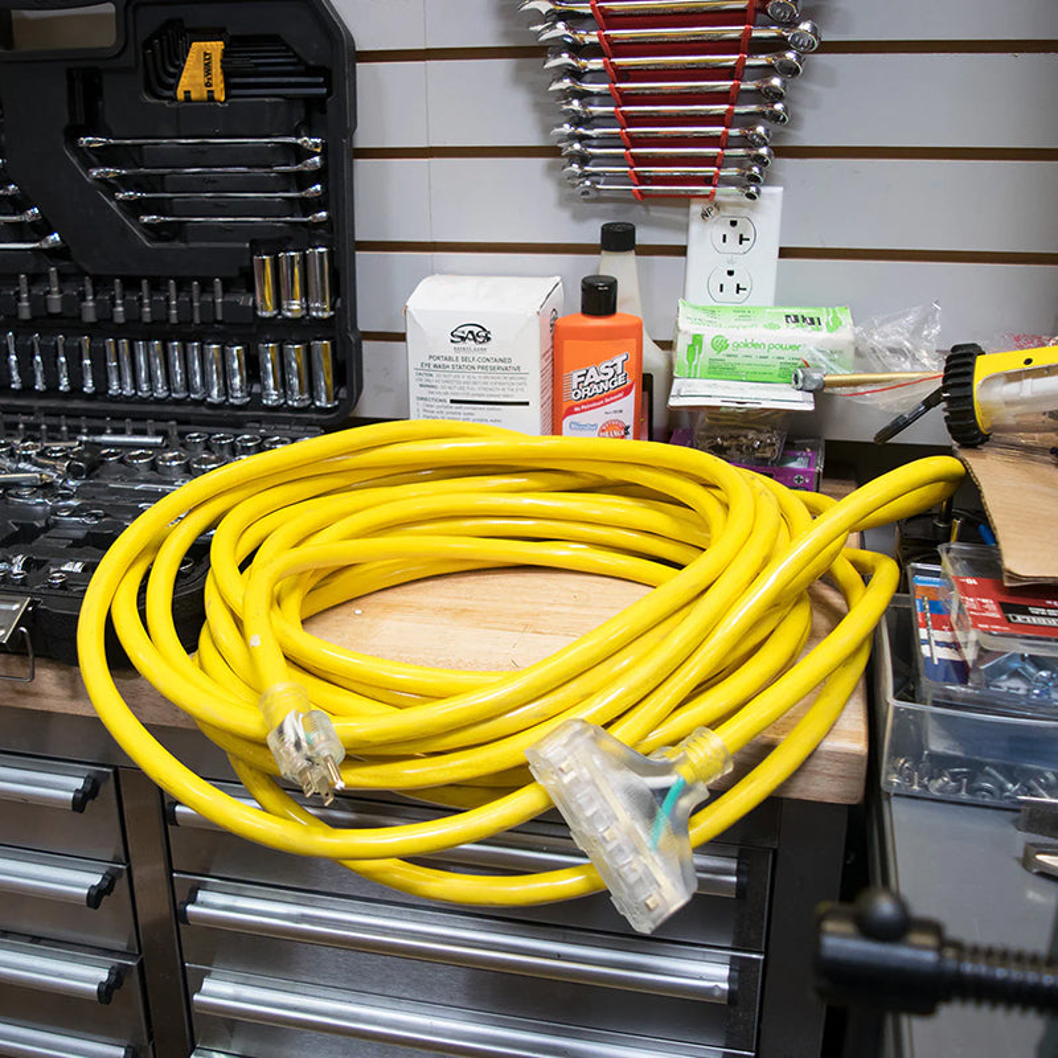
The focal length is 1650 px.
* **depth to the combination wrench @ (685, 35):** 1.300 meters.
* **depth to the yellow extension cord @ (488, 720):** 1.008 meters.
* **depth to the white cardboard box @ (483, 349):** 1.320 meters.
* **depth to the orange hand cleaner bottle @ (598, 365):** 1.291 meters.
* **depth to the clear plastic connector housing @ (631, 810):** 0.896 meters.
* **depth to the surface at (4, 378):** 1.531 meters.
